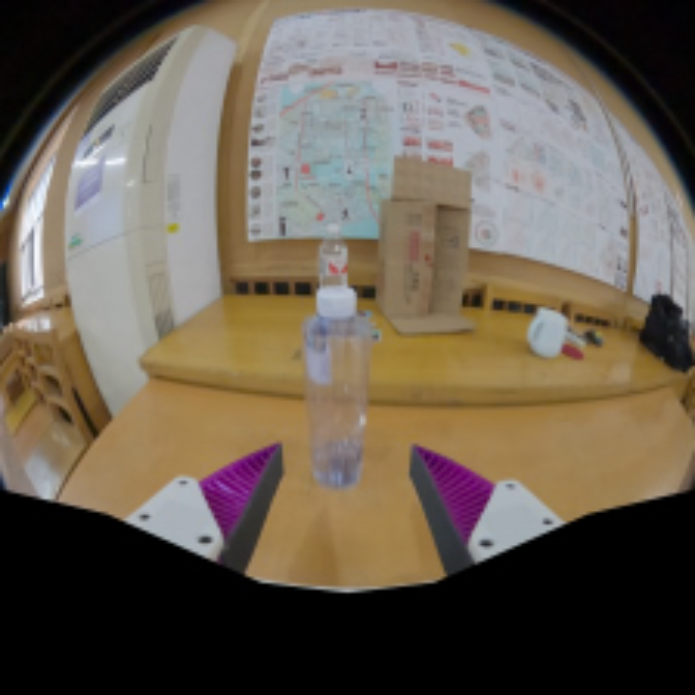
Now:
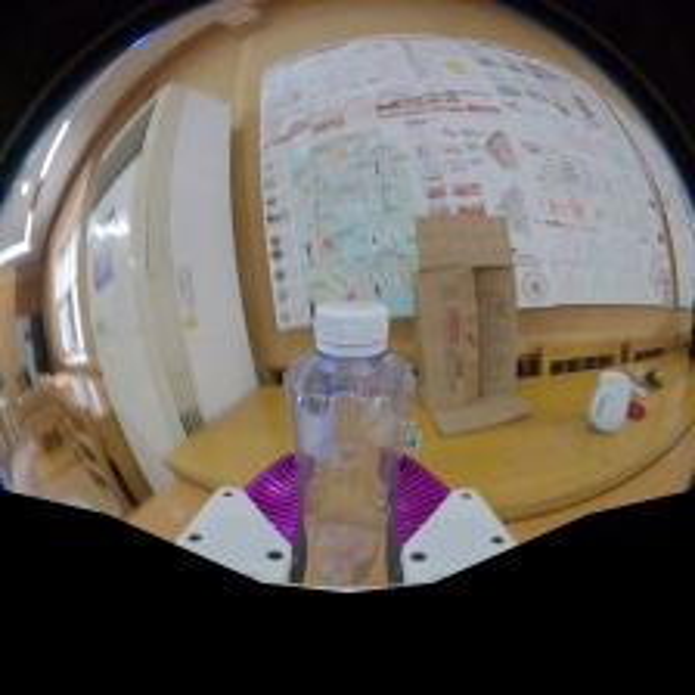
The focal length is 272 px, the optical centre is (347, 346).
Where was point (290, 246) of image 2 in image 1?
[269, 168]
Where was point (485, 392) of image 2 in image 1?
[434, 309]
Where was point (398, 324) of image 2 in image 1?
[362, 244]
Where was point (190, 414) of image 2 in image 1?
[163, 315]
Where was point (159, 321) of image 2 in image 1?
[147, 224]
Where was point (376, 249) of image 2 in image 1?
[350, 179]
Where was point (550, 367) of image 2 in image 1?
[493, 303]
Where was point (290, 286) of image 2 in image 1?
[263, 203]
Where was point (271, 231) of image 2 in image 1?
[253, 153]
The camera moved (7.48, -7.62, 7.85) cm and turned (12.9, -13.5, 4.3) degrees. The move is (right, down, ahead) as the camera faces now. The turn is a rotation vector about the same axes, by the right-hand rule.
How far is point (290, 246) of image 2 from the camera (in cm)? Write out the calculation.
In image 1: (269, 168)
Lens distortion: too large to triangulate
Estimated depth: about 77.8 cm
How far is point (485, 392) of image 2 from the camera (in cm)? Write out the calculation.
In image 1: (434, 309)
Lens distortion: too large to triangulate
Estimated depth: about 56.9 cm
